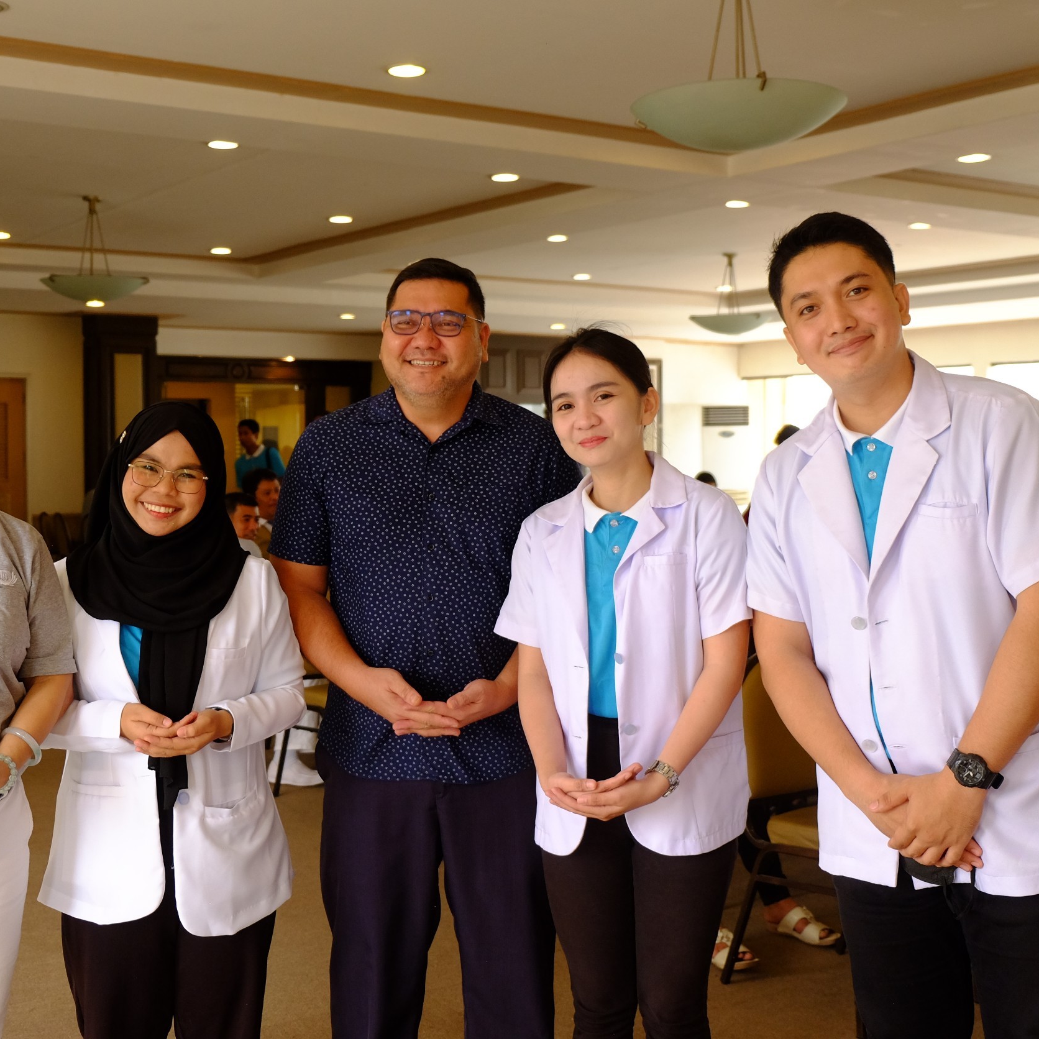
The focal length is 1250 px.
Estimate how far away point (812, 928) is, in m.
3.86
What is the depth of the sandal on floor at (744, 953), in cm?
362.9
